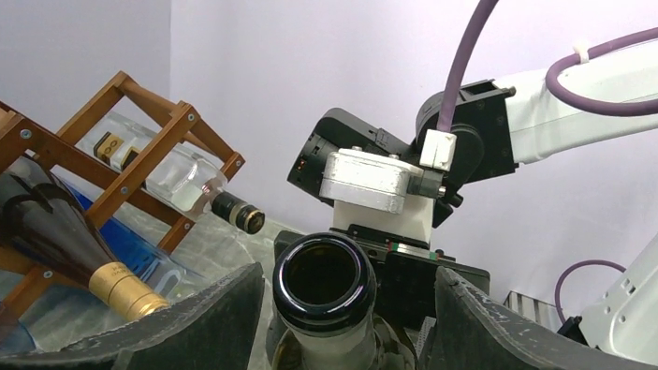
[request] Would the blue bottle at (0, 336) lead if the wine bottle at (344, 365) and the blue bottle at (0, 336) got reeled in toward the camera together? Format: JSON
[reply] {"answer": "no"}
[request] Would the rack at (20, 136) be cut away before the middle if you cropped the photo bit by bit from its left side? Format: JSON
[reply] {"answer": "yes"}
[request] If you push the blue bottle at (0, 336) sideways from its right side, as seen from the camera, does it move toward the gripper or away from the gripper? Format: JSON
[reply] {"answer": "away from the gripper"}
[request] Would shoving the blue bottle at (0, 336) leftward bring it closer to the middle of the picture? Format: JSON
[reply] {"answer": "no"}
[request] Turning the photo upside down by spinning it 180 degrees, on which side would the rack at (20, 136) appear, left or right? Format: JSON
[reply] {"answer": "right"}
